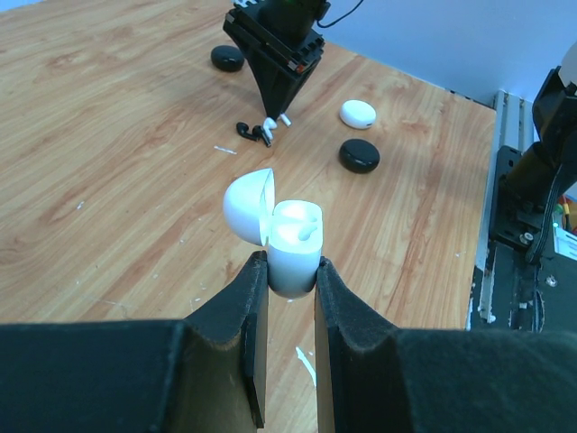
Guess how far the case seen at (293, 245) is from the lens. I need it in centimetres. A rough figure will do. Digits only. 12
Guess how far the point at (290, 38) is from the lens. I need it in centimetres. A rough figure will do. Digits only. 37
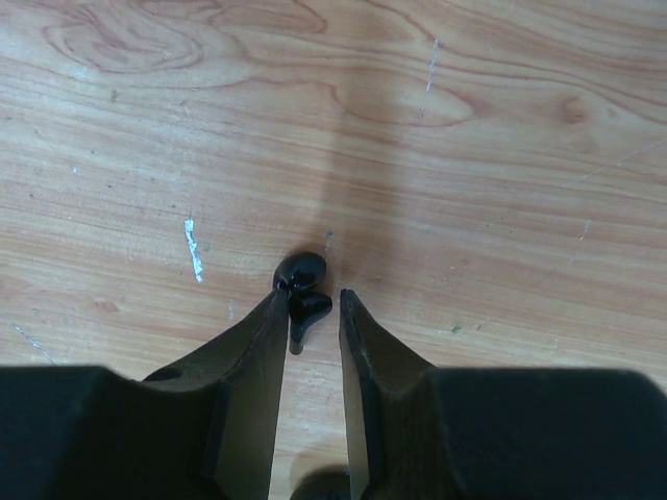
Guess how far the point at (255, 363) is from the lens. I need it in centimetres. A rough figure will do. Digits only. 9
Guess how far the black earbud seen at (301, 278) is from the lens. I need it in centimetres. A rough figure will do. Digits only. 15
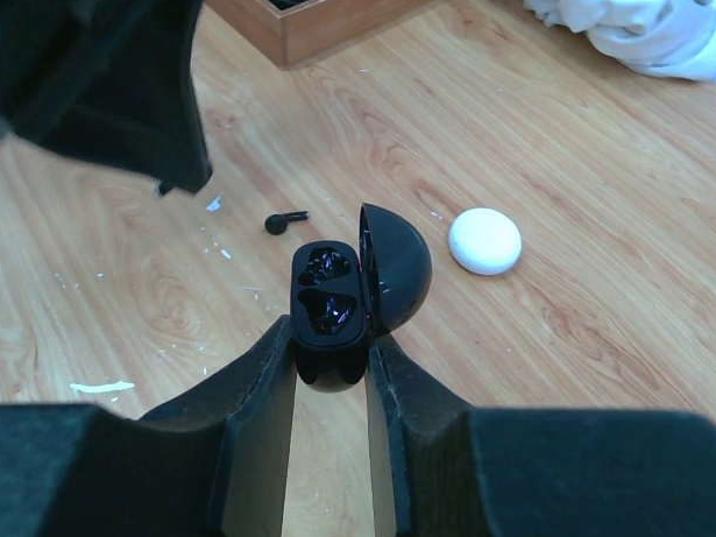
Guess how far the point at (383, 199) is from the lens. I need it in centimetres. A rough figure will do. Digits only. 34
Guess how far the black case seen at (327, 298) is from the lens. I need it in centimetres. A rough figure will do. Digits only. 12
